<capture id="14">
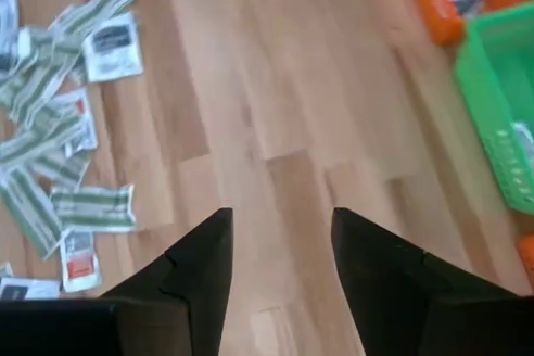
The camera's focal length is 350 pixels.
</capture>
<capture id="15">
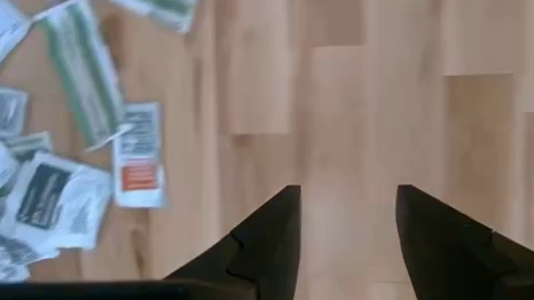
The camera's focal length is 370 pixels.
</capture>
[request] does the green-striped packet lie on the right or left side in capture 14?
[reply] left
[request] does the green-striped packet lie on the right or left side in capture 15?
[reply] left
